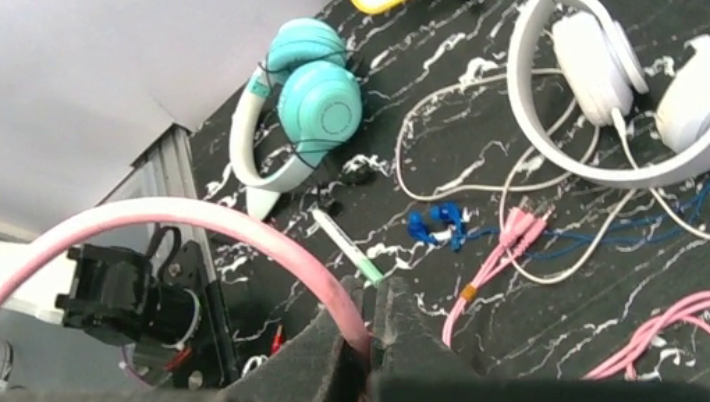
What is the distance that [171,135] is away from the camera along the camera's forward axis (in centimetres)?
87.2

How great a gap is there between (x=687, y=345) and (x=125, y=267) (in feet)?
1.58

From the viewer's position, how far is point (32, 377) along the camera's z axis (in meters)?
0.85

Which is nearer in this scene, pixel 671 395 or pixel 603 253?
pixel 671 395

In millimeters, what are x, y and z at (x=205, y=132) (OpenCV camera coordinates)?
(-196, -90, 823)

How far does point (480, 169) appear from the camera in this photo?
52.2cm

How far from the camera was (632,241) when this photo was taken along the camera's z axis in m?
0.41

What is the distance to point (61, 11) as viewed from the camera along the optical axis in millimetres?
714

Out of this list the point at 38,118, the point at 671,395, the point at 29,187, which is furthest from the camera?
the point at 29,187

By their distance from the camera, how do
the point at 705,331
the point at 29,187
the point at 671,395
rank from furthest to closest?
the point at 29,187, the point at 705,331, the point at 671,395

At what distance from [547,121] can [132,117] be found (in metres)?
0.57

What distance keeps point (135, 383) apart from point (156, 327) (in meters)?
0.13

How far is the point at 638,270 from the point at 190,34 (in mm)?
604

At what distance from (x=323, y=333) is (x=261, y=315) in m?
0.53

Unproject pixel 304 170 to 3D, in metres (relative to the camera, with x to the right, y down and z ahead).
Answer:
(-0.050, -0.031, 0.625)

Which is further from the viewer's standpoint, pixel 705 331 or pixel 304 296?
pixel 304 296

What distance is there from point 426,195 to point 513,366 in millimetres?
178

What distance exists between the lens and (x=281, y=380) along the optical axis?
83 millimetres

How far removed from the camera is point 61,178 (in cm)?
87.7

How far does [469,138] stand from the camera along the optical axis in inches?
21.41

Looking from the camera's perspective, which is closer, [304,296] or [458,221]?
[458,221]

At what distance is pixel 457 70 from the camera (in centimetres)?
58.7

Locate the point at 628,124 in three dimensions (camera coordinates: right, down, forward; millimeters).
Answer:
(212, -59, 452)
